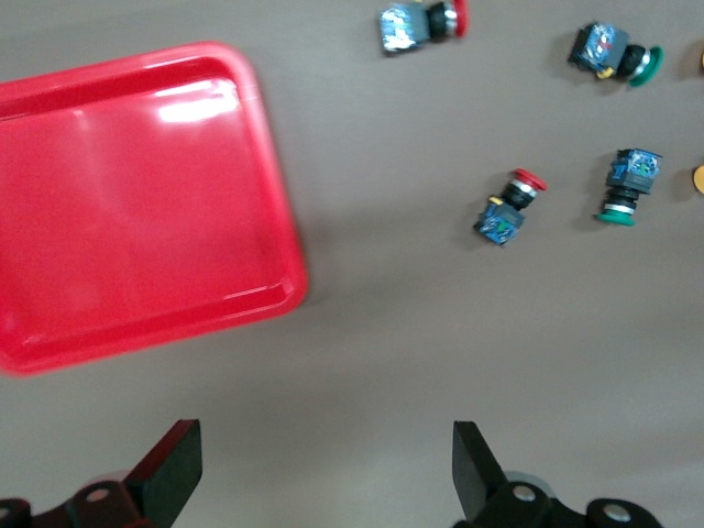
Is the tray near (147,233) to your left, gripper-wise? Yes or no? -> yes
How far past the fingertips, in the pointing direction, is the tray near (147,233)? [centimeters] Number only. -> 28
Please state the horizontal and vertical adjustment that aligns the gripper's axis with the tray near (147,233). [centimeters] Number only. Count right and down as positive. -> -20, -7
